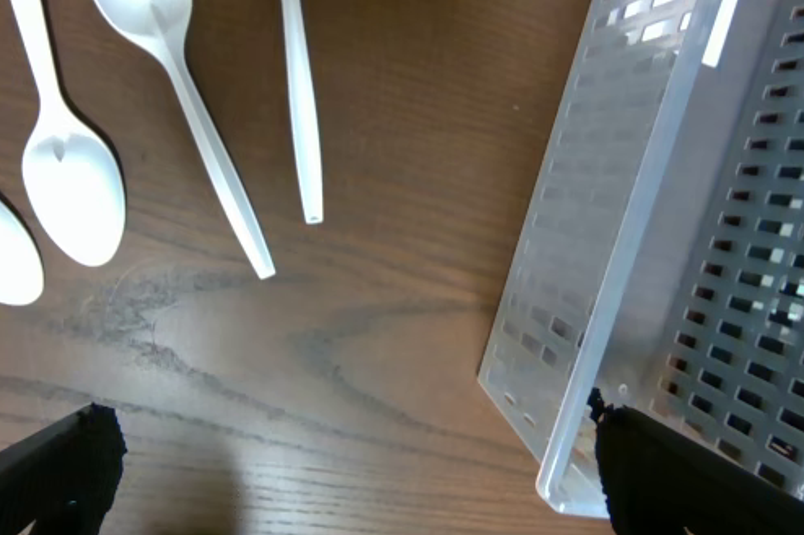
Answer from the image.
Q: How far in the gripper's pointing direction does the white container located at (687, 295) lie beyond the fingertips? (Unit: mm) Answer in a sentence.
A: Counting only the direction the gripper points, the white container located at (687, 295) is ahead of the jaw tips by 178 mm.
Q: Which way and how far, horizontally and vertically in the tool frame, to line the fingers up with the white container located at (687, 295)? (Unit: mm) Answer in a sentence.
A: To center the white container located at (687, 295) on the tool axis, the gripper moves 184 mm right and 78 mm down.
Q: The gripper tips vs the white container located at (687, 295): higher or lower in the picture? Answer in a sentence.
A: The gripper tips are lower in the picture.
